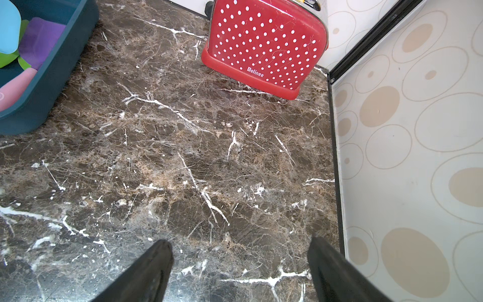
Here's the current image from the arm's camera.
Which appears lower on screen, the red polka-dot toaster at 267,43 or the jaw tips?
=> The jaw tips.
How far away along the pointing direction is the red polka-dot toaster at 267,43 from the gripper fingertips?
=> 35.1 cm.
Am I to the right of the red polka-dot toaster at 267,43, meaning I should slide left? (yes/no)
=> No.
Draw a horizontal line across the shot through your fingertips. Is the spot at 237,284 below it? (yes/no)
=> Yes.
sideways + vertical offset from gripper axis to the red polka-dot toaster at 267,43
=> Right 5.3 cm and up 11.7 cm.
